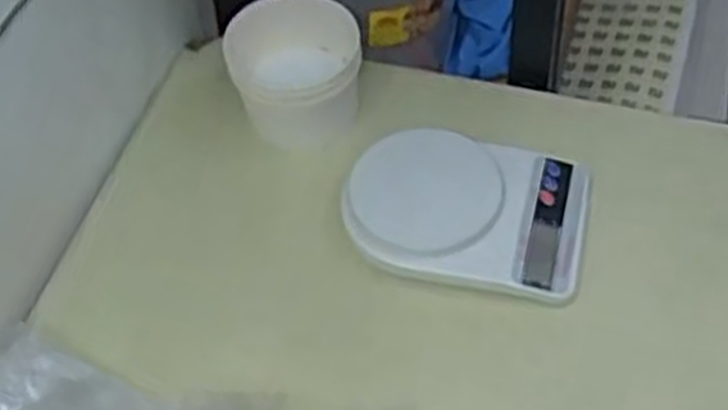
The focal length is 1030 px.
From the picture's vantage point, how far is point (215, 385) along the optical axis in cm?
70.7

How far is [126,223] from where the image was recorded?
2.766ft

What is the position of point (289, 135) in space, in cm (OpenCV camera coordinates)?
(-5.7, -5.4, 80.4)

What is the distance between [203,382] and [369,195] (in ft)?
0.57

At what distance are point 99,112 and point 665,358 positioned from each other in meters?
0.47

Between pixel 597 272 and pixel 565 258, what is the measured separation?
0.084 ft

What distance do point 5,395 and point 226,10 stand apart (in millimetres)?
363

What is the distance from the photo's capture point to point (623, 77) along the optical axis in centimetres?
123.9

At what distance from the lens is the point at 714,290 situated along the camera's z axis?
0.72 meters

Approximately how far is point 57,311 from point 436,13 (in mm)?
389

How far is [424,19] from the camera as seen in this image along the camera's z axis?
0.88 meters

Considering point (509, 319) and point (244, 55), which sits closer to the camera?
point (509, 319)

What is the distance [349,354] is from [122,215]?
0.25 metres

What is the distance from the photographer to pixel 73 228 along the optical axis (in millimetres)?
838

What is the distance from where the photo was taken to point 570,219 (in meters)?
0.75

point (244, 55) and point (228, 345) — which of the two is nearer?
point (228, 345)

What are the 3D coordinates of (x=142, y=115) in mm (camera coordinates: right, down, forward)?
(-182, -74, 876)

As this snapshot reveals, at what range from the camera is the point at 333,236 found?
2.489 ft

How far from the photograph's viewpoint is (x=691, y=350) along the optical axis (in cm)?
70.2

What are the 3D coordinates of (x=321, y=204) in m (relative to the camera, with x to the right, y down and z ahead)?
(-0.031, 0.000, 0.777)

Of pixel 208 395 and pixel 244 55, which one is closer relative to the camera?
pixel 208 395
